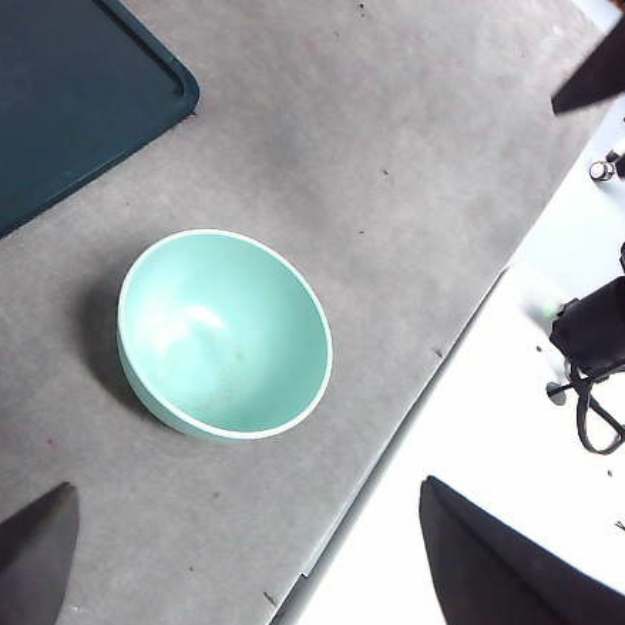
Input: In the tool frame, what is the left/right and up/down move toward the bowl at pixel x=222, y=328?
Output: Left: 1.8 cm and down: 5.9 cm
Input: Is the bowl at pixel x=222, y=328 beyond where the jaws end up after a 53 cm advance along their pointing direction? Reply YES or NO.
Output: NO
